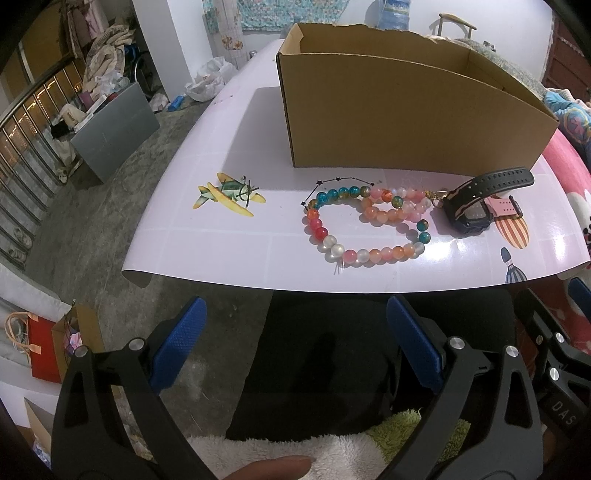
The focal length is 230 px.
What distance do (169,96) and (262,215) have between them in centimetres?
187.5

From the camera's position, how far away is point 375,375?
13.4 centimetres

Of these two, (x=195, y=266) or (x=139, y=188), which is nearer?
(x=195, y=266)

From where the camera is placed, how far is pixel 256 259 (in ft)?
0.56

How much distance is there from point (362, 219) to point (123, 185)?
130.9 cm

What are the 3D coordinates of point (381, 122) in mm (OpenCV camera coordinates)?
(67, -90, 157)

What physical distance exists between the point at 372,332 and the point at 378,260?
0.176 feet

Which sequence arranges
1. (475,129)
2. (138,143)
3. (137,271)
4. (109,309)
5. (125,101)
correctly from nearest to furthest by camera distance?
1. (475,129)
2. (137,271)
3. (109,309)
4. (125,101)
5. (138,143)

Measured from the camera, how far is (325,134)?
0.575 feet

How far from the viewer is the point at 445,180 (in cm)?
19.3

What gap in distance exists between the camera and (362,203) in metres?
0.18

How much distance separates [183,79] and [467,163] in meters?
1.84

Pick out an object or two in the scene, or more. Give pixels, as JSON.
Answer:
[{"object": "bead bracelet", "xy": [365, 225]}]

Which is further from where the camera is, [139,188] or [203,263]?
[139,188]

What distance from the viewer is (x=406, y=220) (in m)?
0.17

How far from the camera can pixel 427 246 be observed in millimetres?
163

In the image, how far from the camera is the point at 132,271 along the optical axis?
0.18 meters

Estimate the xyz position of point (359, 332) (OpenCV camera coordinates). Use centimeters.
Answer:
(4.5, 7.1, 14.9)
